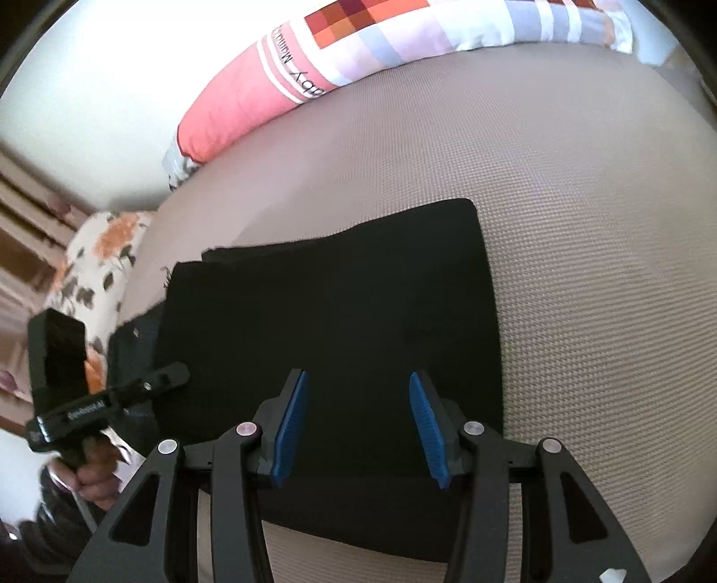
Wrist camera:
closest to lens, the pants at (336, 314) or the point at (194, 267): pants at (336, 314)
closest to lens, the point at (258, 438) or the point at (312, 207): point at (258, 438)
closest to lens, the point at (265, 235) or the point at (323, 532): point at (323, 532)
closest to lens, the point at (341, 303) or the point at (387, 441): point at (387, 441)
